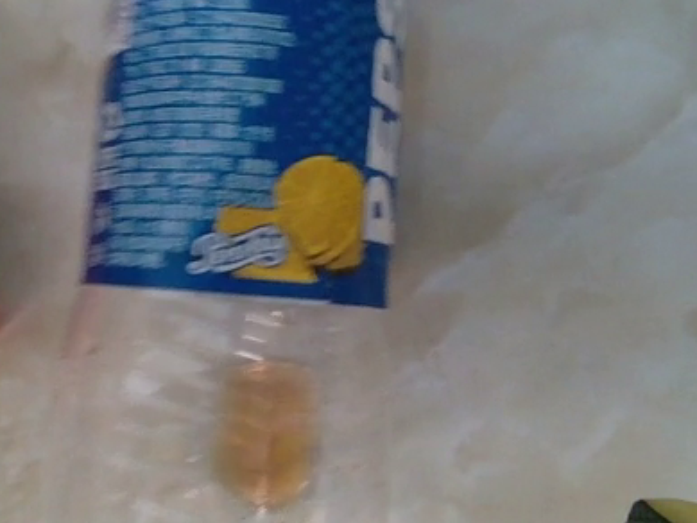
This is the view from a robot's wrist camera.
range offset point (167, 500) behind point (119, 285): 57 millimetres
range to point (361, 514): 158 millimetres
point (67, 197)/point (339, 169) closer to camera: Point (339, 169)
